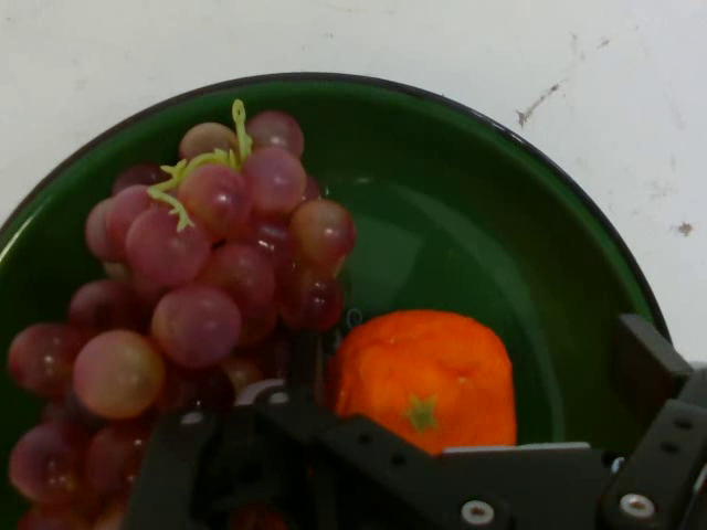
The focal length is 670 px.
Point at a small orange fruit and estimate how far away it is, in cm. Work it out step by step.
Pixel: (424, 369)
Edge pixels: (336, 382), (513, 382)
Apparent span = 513 - 336 = 177 px
True span ~ 4.9 cm
Distance = focal length * true span / apparent span = 670 * 4.9 / 177 = 18.5 cm
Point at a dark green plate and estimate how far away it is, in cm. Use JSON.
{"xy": [498, 199], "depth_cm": 22.4}
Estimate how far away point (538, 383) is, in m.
0.224
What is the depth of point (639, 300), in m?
0.204
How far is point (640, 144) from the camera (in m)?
0.250
